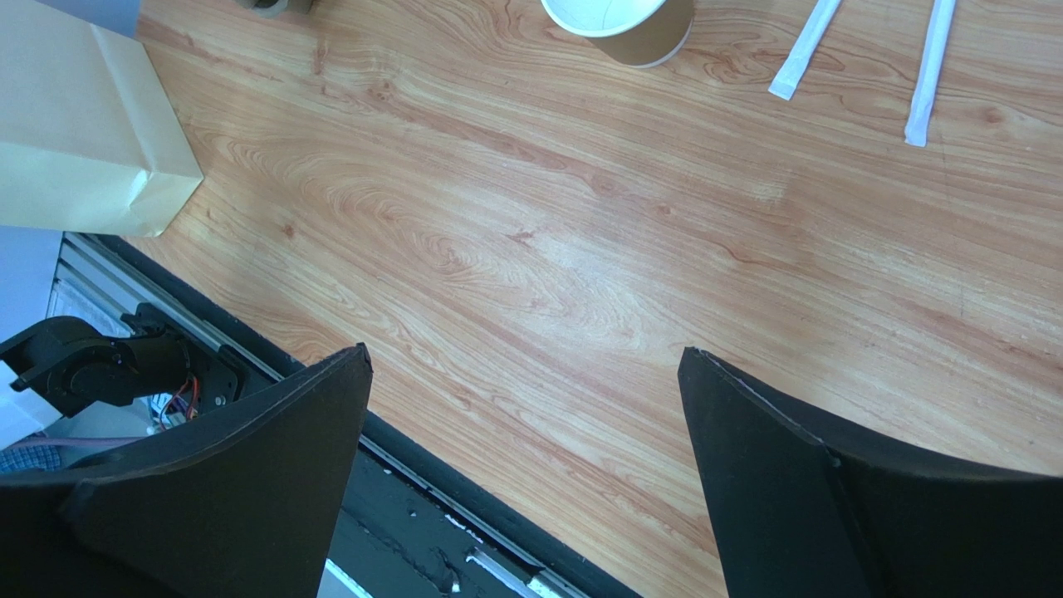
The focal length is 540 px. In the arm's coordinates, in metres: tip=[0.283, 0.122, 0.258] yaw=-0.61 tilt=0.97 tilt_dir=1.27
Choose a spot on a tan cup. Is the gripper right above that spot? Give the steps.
Tan cup: at (636, 30)
Going straight down, the gripper lands at: (674, 327)
Gap right in the picture ≈ -0.002 m
Gap up in the picture ≈ 0.167 m
Picture right, in the arm's axes = (cos(yaw), sin(yaw)) = (cos(-0.61), sin(-0.61)) = (0.820, -0.573)
Picture up, in the arm's axes = (-sin(yaw), cos(yaw)) = (0.573, 0.820)
Move = gap right · picture right + gap up · picture up = -0.002 · (0.820, -0.573) + 0.167 · (0.573, 0.820) = (0.094, 0.138) m
Target = tip + move = (0.283, 0.122) + (0.094, 0.138) = (0.377, 0.260) m
Length of the move = √(0.094² + 0.138²) = 0.167 m
Lined up (within 0.02 m)? 0.167 ≥ 0.02, so no
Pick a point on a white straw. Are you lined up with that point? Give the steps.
White straw: at (917, 125)
Going straight down, the gripper lands at: (674, 327)
Gap right in the picture ≈ 0.141 m
Gap up in the picture ≈ 0.117 m
Picture right, in the arm's axes = (cos(yaw), sin(yaw)) = (cos(-0.61), sin(-0.61)) = (0.820, -0.573)
Picture up, in the arm's axes = (-sin(yaw), cos(yaw)) = (0.573, 0.820)
Move = gap right · picture right + gap up · picture up = 0.141 · (0.820, -0.573) + 0.117 · (0.573, 0.820) = (0.183, 0.015) m
Target = tip + move = (0.283, 0.122) + (0.183, 0.015) = (0.466, 0.137) m
Length of the move = √(0.183² + 0.015²) = 0.184 m
Lined up (within 0.02 m)? 0.184 ≥ 0.02, so no
